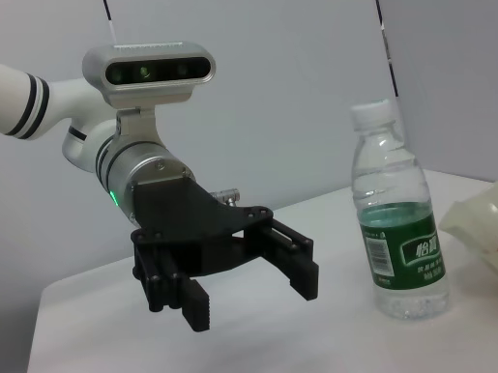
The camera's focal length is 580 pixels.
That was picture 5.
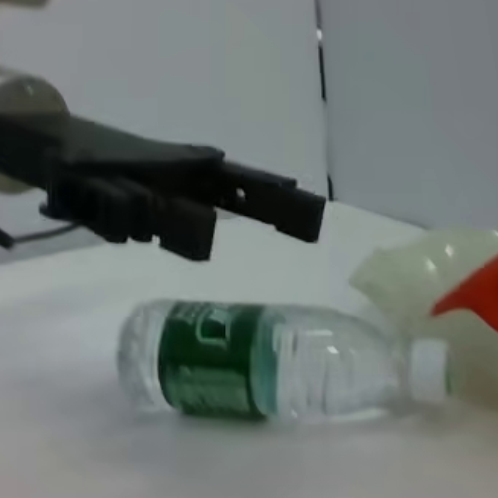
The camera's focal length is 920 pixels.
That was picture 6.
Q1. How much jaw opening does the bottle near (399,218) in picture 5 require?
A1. 0.059 m

